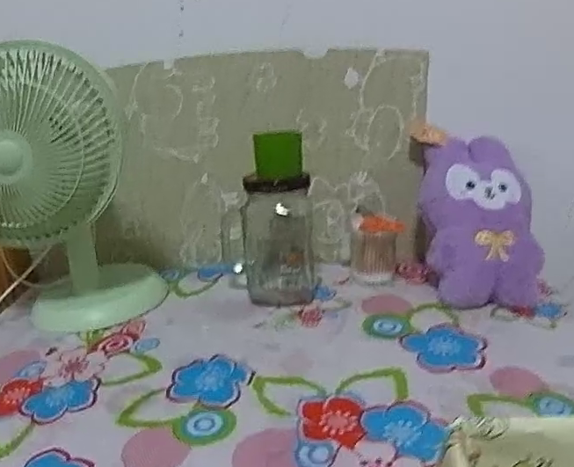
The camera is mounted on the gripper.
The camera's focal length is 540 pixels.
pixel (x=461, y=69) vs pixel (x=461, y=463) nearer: pixel (x=461, y=463)
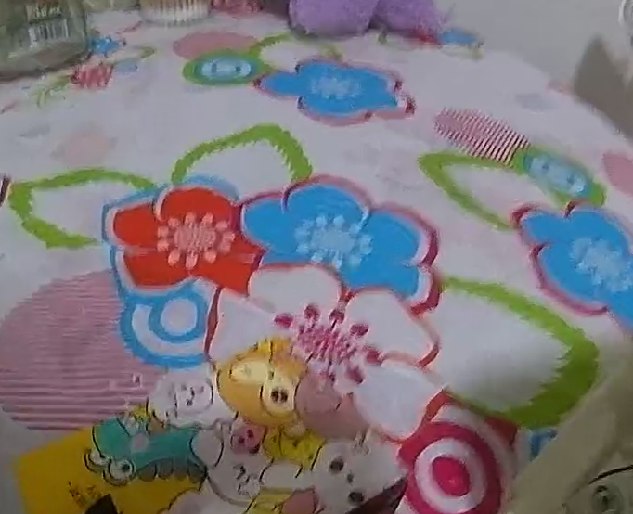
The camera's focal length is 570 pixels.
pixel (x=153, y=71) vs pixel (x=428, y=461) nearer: pixel (x=428, y=461)
